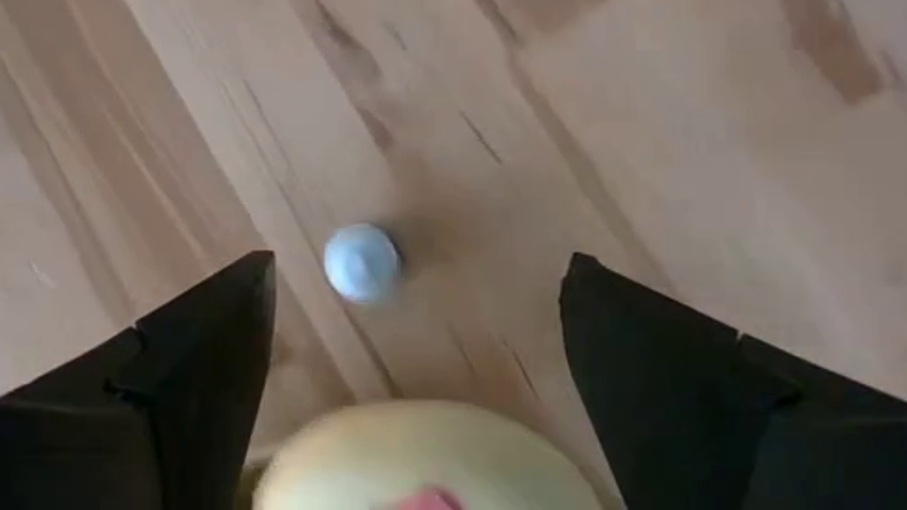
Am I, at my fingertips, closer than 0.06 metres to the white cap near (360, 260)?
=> Yep.
